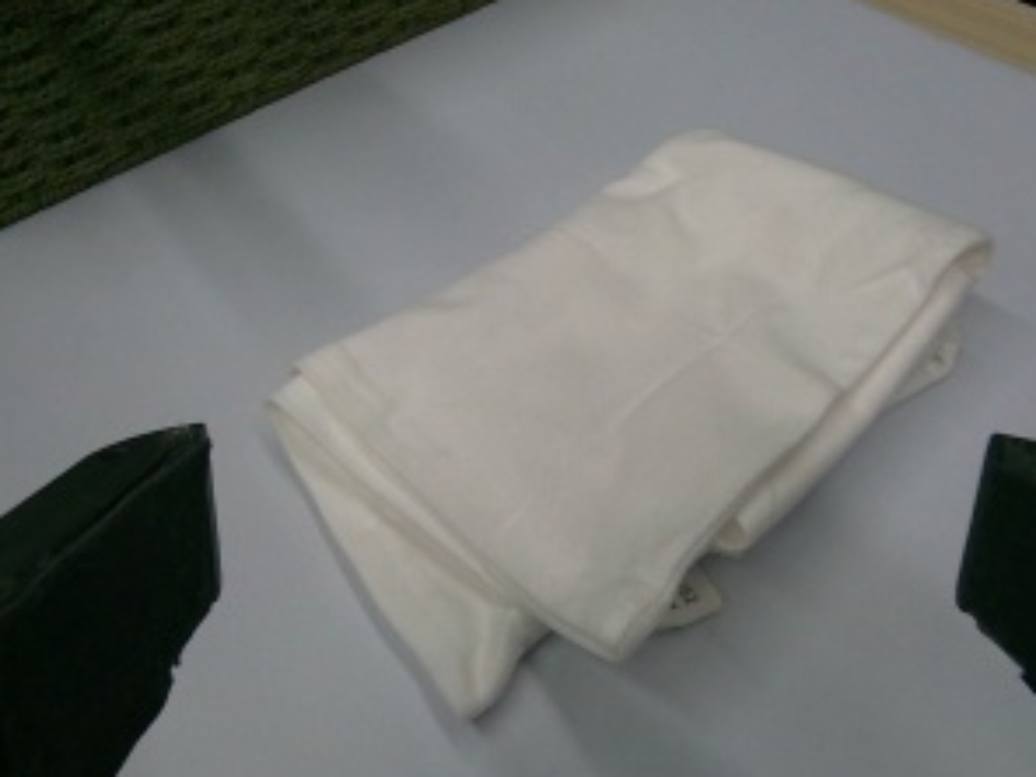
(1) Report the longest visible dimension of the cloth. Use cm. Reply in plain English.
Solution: At its longest, the cloth measures roughly 21.5 cm.
